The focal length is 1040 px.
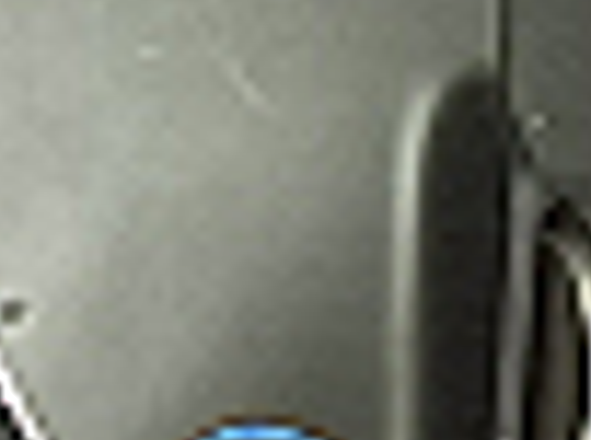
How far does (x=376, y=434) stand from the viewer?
1.342 feet

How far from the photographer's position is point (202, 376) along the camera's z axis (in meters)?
0.401

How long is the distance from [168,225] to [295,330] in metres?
0.062

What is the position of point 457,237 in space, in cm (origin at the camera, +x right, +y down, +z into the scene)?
(6.4, 0.7, 40.4)

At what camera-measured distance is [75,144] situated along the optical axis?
40.0cm

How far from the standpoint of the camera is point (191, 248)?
0.404 metres

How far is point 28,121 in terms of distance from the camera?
398mm

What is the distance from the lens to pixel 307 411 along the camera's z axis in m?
0.406

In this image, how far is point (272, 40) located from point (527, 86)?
12.1cm

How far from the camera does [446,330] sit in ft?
1.331

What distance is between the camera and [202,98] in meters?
0.408

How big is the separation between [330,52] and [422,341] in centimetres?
12.1

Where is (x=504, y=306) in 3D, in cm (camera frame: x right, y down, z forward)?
(7.8, 3.2, 38.2)

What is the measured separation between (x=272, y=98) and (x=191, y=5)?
1.86 inches

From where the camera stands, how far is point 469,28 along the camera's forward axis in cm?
42.4

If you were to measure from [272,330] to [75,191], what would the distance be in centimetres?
8.9

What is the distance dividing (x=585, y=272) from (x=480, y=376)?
6.3 cm

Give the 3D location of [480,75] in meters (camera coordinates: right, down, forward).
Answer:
(0.077, -0.060, 0.421)
